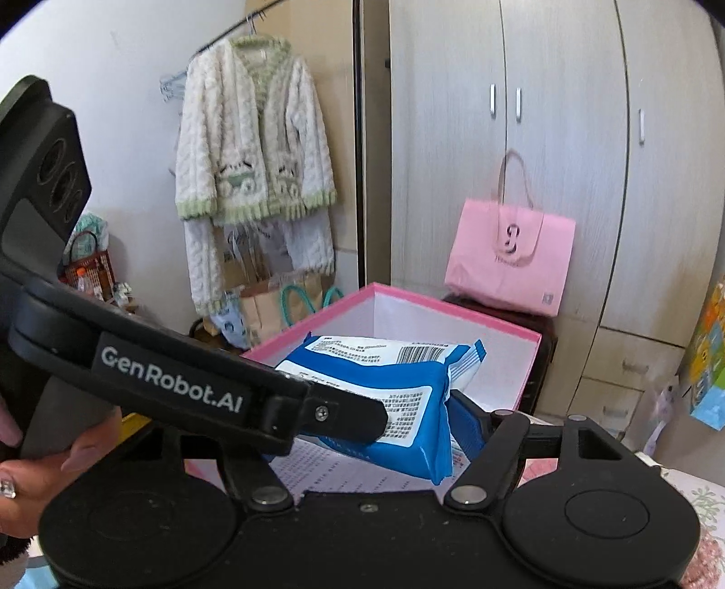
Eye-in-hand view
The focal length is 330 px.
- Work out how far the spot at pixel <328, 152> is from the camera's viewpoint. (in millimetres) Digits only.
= 1056
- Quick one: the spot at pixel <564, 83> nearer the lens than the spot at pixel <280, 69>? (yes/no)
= yes
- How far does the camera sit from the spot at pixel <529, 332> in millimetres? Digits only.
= 305
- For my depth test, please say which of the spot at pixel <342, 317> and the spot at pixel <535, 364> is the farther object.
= spot at pixel <535, 364>
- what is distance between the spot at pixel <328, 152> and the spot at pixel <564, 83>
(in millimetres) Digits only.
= 793
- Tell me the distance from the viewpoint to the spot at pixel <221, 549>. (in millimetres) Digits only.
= 39
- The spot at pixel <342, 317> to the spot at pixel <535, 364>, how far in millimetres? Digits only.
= 613
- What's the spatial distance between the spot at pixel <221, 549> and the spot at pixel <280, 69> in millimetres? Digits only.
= 1235
